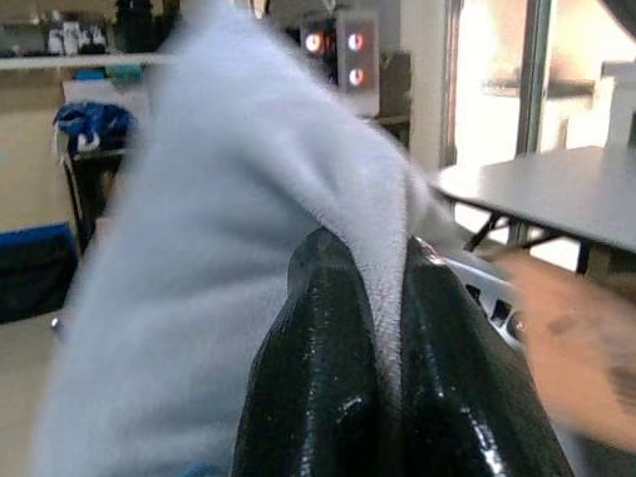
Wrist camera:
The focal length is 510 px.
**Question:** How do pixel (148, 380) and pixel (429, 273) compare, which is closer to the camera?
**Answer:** pixel (429, 273)

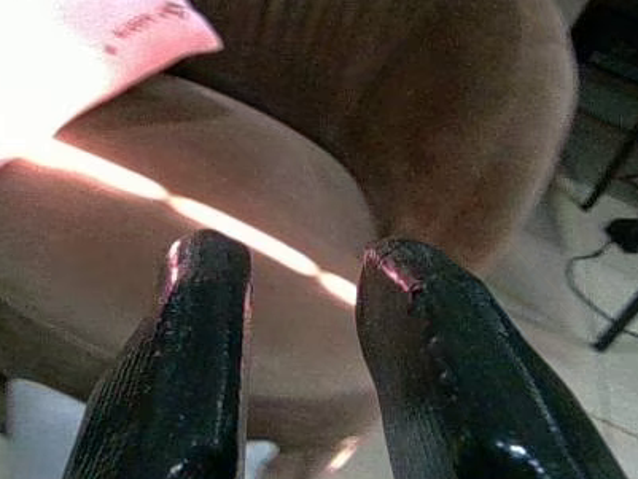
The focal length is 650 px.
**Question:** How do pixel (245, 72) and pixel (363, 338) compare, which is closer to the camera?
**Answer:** pixel (363, 338)

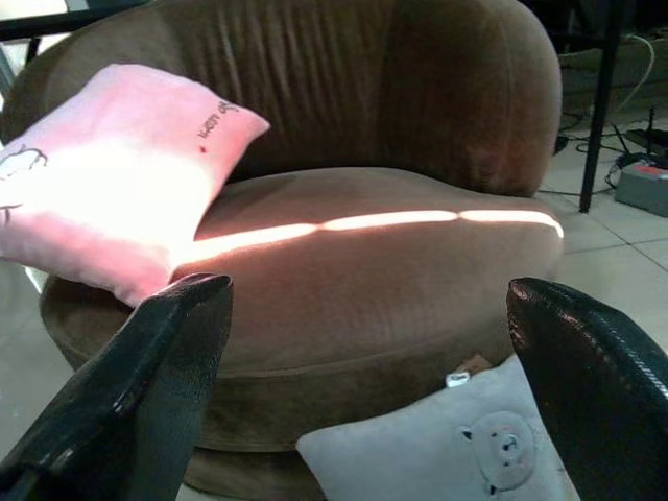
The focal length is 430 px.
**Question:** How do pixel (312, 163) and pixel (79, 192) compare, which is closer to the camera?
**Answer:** pixel (79, 192)

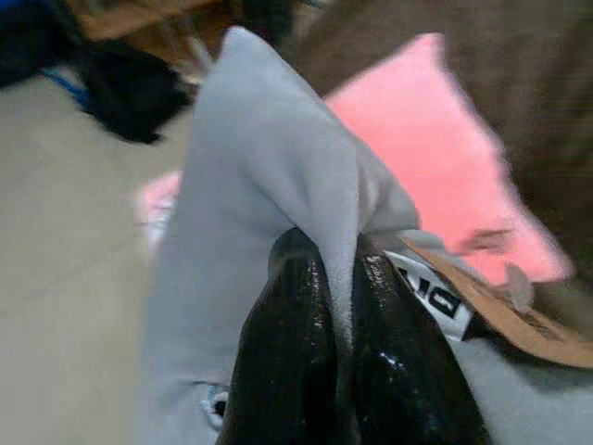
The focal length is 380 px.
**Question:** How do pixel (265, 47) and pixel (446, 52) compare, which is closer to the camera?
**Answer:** pixel (265, 47)

